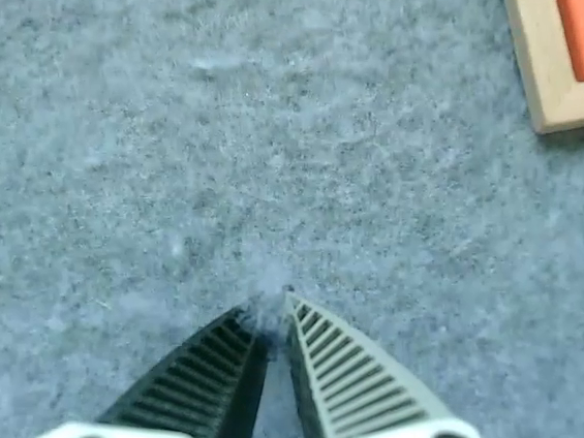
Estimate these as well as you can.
Question: depth of the spot at pixel [356, 418]
(Unit: metres)
Answer: 0.082

Question: Does the spot at pixel [455, 256] lie beyond 0.28 metres of the camera?
Answer: no

Question: what is distance of the spot at pixel [10, 49] to the camera
(Unit: metres)
Answer: 0.159

Question: Say whether the spot at pixel [123, 184] is located less than 0.3 metres from the camera that shot this.
Answer: yes

Question: The spot at pixel [561, 30]: more than 0.2 metres from the lens or not?
Answer: no

Question: Please compute the straight-line distance between the spot at pixel [123, 184] and the spot at pixel [288, 183]. (Unit: metres)
Answer: 0.052

Question: Based on this photo, what's the distance between the spot at pixel [455, 256] and the spot at pixel [356, 418]? (Unit: metres)
Answer: 0.062

Question: Tell me how far into the scene the spot at pixel [288, 183] sits, measured from the camera. (Unit: metres)
Answer: 0.138

